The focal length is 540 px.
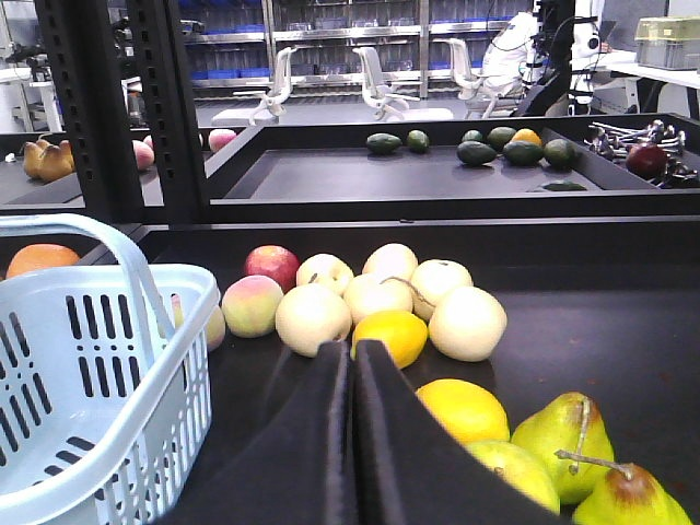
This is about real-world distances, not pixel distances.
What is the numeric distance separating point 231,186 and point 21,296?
2.564ft

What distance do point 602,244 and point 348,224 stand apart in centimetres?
37.0

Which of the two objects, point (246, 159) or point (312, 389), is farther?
point (246, 159)

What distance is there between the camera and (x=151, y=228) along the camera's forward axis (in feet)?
2.797

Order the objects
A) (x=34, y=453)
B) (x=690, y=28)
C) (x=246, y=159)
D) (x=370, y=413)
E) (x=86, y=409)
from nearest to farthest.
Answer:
(x=370, y=413) → (x=34, y=453) → (x=86, y=409) → (x=246, y=159) → (x=690, y=28)

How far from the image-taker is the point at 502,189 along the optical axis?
1.149 m

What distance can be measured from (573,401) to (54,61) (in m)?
0.798

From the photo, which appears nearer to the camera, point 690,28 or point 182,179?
point 182,179

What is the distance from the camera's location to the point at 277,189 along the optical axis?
121.8 cm

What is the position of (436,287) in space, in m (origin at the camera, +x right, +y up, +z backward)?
(0.107, -0.049, -0.640)

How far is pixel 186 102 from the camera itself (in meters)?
0.835

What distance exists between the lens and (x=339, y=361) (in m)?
0.104

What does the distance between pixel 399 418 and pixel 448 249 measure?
74.1cm

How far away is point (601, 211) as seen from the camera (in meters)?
0.878

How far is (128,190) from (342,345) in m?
0.875

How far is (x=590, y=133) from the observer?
150.8 cm

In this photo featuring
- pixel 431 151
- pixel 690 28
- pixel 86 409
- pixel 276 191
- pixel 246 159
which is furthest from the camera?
pixel 690 28

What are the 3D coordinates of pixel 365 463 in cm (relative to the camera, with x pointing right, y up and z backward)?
(0.3, -3.6, -8.9)

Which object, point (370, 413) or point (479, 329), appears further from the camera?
point (479, 329)

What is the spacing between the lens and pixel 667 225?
0.767 metres

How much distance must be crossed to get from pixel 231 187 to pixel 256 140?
0.280m

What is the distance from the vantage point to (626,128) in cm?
149.4

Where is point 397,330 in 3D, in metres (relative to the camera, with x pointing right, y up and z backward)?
(0.053, -0.089, -0.566)
